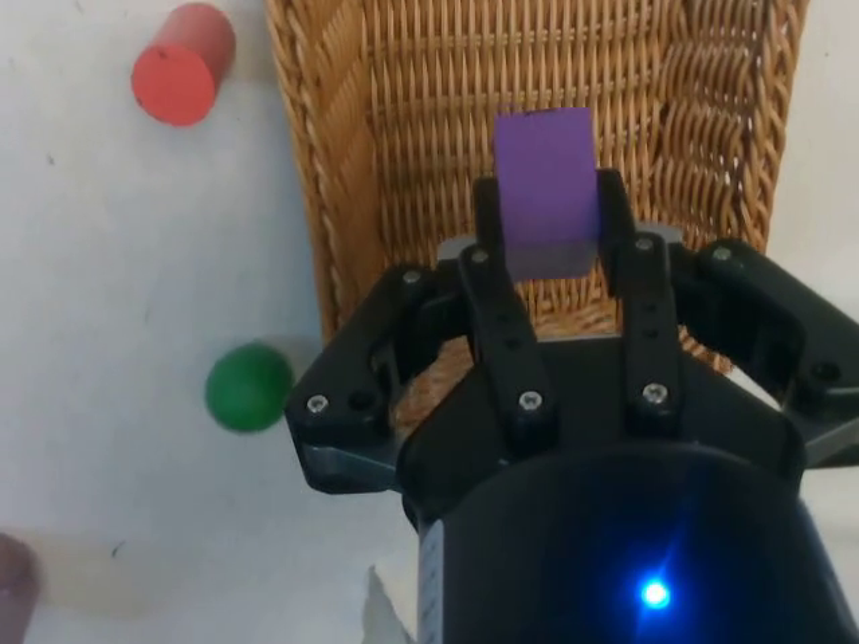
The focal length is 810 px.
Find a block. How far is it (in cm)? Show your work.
Location: (545, 188)
Opposite edges: (500, 199), (598, 190)
Apparent span = sqrt((598 - 500)**2 + (199 - 190)**2) = 98 px
Real span ~ 2.5 cm
Distance = focal length * real span / apparent span = 810 * 2.5 / 98 = 20.7 cm
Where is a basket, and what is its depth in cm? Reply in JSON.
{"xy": [697, 161], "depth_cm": 35.3}
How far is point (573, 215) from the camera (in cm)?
20.5
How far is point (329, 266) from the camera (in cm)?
32.8
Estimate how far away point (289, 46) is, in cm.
28.2
